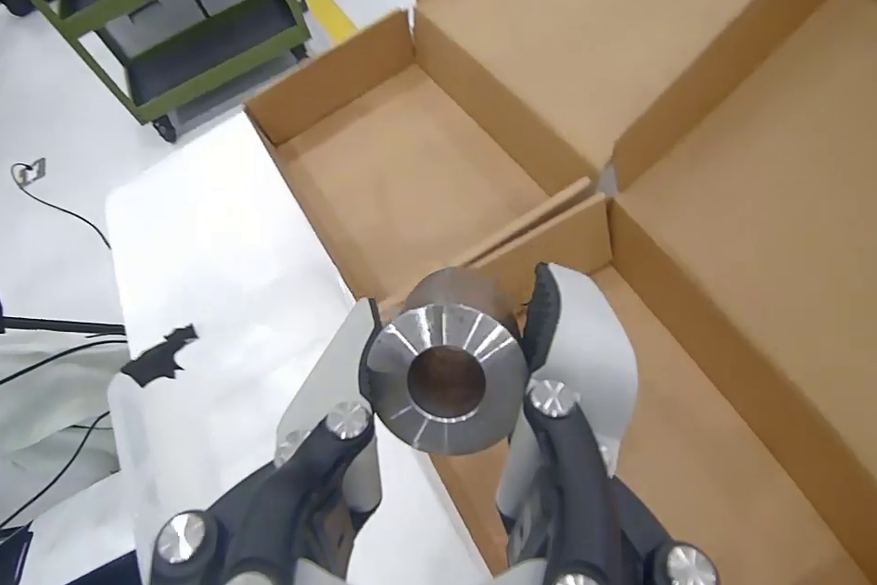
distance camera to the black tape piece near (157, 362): 33.6 cm
